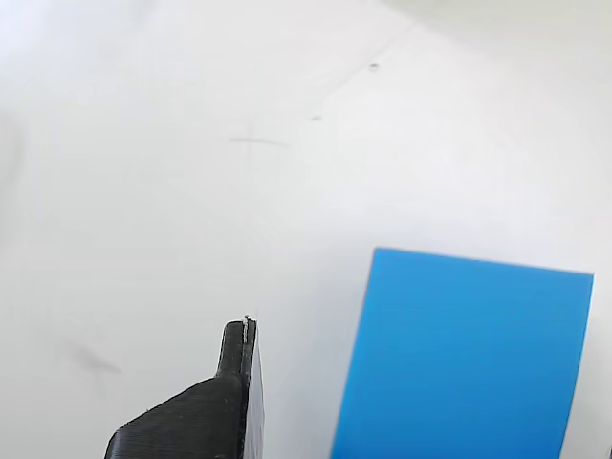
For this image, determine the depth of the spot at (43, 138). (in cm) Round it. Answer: 25 centimetres
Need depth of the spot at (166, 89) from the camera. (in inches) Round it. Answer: 9 inches
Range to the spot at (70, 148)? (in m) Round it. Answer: 0.24 metres
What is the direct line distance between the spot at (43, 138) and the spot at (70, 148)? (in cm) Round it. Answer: 2 centimetres
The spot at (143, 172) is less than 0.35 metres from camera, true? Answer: yes
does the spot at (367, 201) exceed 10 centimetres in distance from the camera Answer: yes
